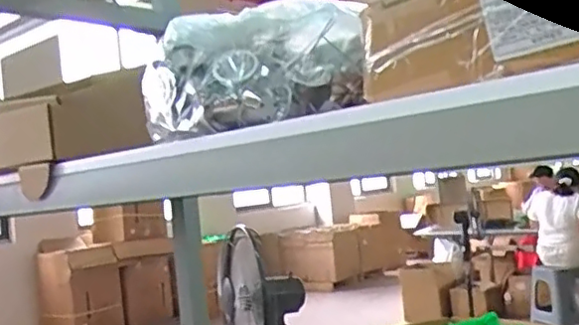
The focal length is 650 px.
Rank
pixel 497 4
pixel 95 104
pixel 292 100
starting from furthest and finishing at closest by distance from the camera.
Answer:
pixel 95 104, pixel 292 100, pixel 497 4

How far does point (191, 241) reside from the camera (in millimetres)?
1031

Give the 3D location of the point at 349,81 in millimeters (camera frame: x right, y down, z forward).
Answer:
(51, -69, 553)

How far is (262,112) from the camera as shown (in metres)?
0.519

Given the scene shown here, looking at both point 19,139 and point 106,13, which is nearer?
point 19,139

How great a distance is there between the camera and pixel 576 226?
2677mm

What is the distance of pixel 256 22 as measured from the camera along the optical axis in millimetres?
547

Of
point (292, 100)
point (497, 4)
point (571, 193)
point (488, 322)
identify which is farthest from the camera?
point (571, 193)

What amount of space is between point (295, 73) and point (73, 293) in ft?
8.132

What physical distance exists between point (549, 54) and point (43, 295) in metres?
2.587

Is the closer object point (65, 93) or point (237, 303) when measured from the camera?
point (65, 93)

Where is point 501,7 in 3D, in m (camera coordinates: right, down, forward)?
(0.128, -0.094, 0.391)

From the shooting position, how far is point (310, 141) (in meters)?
1.205

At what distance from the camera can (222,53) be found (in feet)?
1.781

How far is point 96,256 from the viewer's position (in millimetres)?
2737

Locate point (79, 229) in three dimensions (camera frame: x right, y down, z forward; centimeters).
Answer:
(-84.7, 26.9, 262.2)

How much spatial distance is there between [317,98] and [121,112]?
30.9 centimetres

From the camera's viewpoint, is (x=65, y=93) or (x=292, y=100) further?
(x=65, y=93)

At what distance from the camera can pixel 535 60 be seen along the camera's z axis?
38.8cm

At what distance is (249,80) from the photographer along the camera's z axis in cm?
53.3

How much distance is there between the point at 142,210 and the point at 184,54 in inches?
93.18

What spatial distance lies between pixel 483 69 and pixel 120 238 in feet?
8.352

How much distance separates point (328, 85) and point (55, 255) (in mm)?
2278
